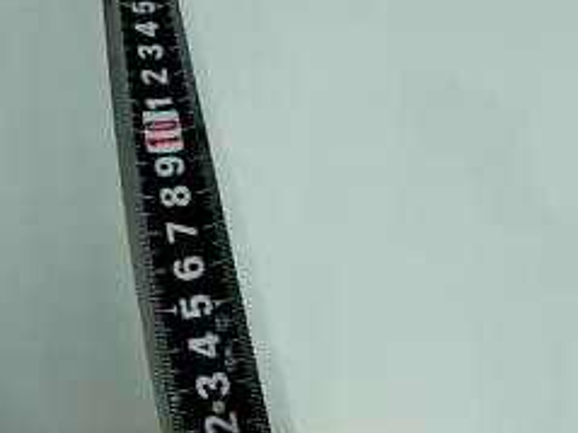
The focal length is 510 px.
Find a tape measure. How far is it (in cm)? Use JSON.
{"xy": [192, 301], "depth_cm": 11.9}
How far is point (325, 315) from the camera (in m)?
0.138
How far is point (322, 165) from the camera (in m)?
0.151
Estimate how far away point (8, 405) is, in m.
0.129
